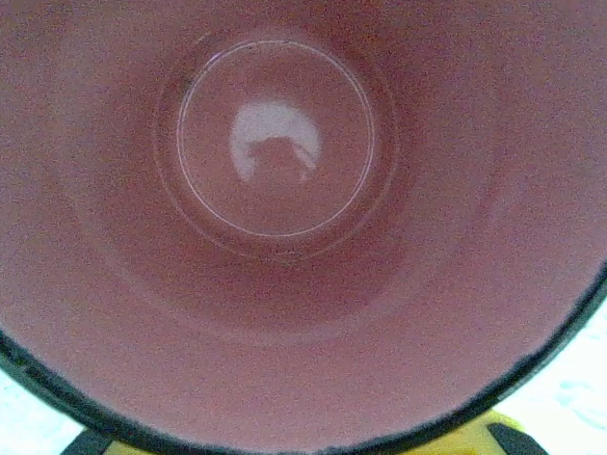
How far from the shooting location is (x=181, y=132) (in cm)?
14.2

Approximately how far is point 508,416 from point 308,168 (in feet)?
0.444

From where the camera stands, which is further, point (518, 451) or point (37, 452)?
point (37, 452)

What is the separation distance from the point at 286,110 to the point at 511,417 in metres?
0.159

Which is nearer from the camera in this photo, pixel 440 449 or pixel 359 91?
pixel 440 449

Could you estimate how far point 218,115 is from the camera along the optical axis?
144 millimetres

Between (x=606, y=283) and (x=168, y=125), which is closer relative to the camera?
(x=606, y=283)

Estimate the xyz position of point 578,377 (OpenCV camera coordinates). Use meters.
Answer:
(0.121, 0.066, 0.179)

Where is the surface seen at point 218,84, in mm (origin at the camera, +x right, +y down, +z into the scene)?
(-30, -51, 144)

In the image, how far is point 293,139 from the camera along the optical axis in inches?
5.80

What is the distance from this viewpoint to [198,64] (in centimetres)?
13.8

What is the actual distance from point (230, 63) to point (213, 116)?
20mm

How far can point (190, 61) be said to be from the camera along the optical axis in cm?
13.3

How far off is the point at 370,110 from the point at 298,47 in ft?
0.112

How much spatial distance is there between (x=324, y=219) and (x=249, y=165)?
1.31 inches

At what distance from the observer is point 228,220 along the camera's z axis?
0.479ft

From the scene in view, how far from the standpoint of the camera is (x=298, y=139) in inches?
5.81

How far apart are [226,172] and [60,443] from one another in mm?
123

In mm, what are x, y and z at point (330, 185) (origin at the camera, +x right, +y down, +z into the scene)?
(10, -15, 150)

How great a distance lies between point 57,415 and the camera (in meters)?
0.156

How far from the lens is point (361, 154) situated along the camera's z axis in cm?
14.9
